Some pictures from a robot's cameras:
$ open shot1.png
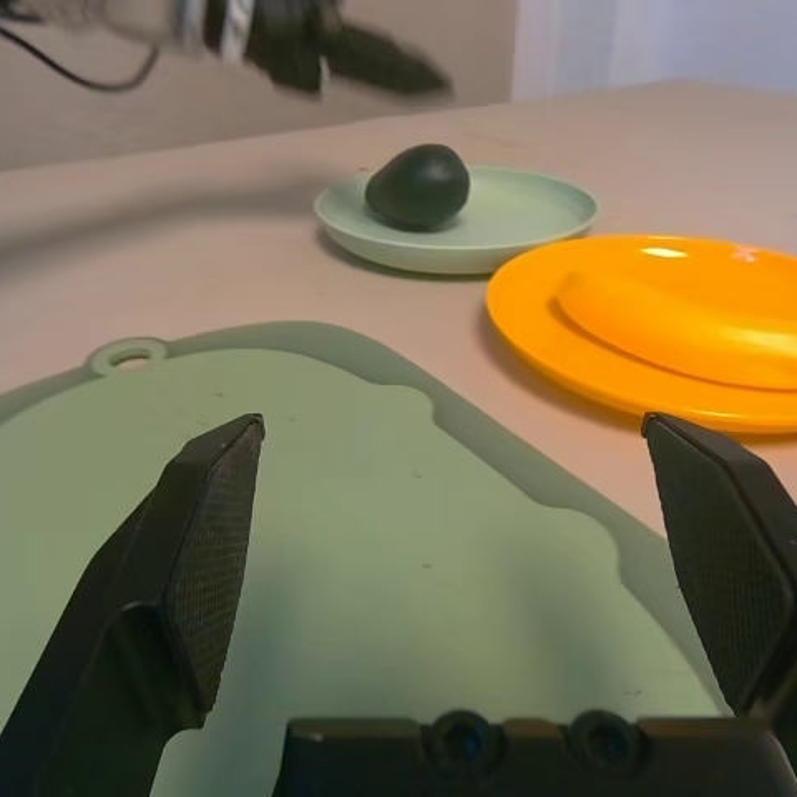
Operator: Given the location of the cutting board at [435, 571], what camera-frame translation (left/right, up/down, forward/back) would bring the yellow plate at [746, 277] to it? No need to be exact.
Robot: 18 centimetres to the left, 12 centimetres down, 16 centimetres back
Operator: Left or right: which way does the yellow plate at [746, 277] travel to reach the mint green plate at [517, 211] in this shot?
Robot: left
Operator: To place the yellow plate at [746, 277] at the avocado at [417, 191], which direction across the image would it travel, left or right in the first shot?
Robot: left
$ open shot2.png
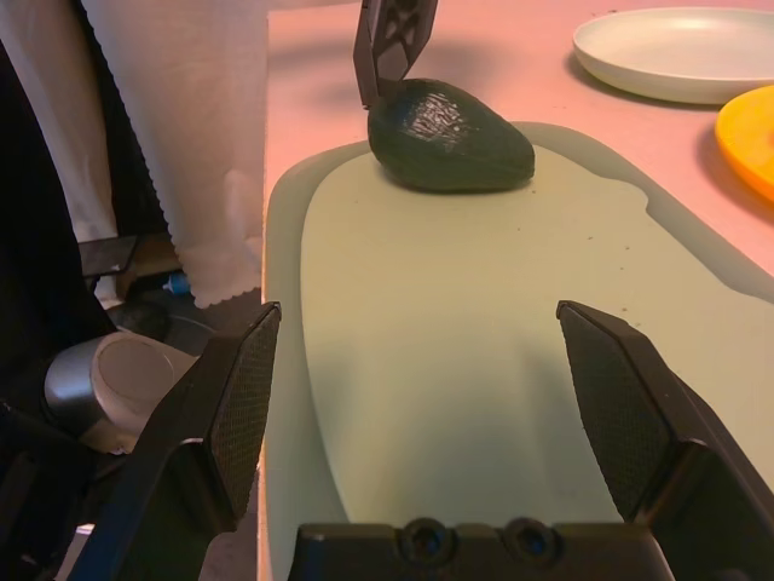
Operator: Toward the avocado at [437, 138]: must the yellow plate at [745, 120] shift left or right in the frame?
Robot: left
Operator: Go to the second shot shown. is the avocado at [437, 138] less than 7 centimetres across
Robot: yes
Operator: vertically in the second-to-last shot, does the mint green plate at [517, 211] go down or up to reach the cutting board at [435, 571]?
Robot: down
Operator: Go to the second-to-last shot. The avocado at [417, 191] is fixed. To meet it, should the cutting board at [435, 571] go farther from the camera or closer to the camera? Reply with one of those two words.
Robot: farther
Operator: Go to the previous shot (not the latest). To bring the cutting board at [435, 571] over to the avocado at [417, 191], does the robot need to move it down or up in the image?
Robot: up
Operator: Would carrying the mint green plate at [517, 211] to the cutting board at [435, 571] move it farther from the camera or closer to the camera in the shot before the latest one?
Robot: closer
